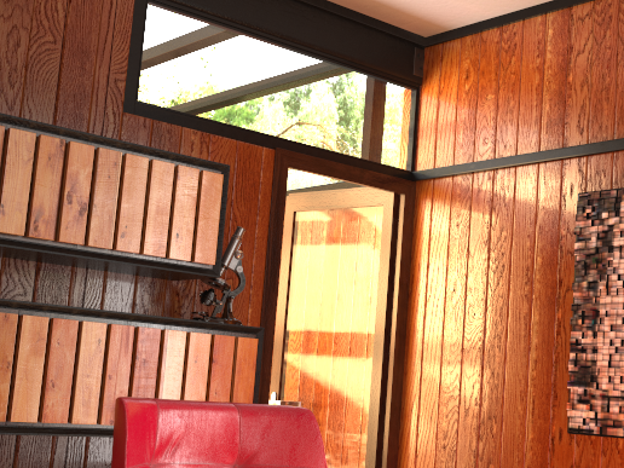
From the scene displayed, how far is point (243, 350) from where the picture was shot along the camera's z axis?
3.69m

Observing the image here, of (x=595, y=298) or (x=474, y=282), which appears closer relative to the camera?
(x=595, y=298)

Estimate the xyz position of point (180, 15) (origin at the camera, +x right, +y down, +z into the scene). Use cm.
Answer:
(-48, -81, 403)

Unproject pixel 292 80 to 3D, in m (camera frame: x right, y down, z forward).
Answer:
(-0.08, -0.61, 4.32)

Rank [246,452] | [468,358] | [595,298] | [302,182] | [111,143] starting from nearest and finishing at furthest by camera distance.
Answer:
[246,452] < [111,143] < [595,298] < [468,358] < [302,182]

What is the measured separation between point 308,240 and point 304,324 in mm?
393

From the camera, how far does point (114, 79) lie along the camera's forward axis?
151 inches

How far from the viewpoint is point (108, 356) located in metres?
3.39

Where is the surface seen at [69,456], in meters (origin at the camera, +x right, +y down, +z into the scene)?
(-0.80, 0.73, 3.63)

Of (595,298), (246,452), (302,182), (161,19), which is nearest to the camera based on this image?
(246,452)

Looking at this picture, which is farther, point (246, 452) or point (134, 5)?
point (134, 5)

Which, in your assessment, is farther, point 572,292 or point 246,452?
point 572,292

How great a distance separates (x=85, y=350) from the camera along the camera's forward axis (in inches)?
132

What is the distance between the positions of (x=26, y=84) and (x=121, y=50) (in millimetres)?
380

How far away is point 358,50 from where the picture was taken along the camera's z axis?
178 inches

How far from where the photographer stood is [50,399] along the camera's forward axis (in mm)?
3269

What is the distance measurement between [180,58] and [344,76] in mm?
774

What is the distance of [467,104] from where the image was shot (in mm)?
4479

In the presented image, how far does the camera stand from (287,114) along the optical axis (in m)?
4.30

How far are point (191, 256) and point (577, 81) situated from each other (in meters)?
1.60

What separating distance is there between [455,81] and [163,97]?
1.30m

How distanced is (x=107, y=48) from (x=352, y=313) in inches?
63.8

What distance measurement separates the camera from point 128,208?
3.47m
